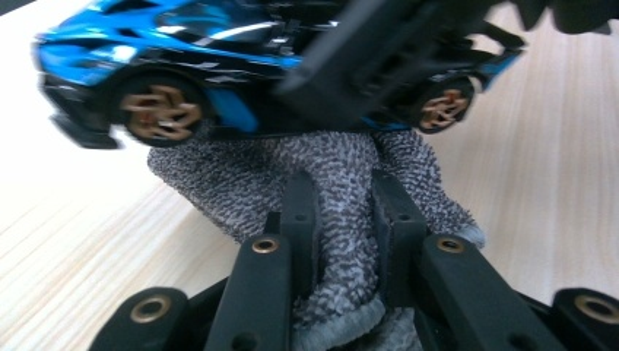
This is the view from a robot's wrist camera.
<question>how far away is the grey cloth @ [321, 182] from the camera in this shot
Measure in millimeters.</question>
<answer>91 mm</answer>
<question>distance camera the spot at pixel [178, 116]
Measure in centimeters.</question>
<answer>7.9 cm</answer>
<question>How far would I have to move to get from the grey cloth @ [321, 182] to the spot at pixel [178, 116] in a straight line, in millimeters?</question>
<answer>42 mm</answer>
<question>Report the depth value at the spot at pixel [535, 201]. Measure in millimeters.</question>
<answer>185 mm</answer>
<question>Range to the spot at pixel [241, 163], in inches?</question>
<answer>3.9 in</answer>
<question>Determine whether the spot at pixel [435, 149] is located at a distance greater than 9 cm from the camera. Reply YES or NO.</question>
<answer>YES</answer>
